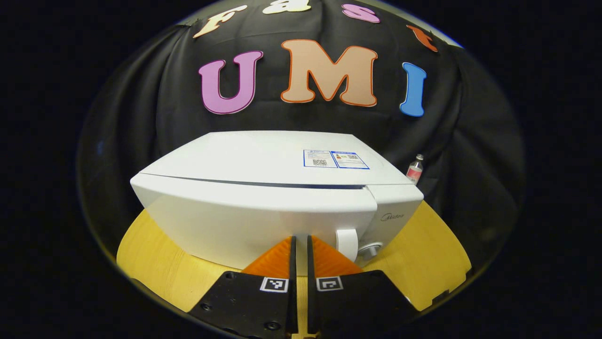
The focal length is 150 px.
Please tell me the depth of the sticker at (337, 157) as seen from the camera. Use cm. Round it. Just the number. 21
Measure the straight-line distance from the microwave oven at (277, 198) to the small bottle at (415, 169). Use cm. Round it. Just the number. 55
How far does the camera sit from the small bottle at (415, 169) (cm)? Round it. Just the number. 44
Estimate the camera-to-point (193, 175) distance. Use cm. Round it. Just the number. 15
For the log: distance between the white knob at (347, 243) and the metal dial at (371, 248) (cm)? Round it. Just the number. 8
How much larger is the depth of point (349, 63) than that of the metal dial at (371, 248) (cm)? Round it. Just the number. 20
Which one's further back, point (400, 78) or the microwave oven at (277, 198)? point (400, 78)
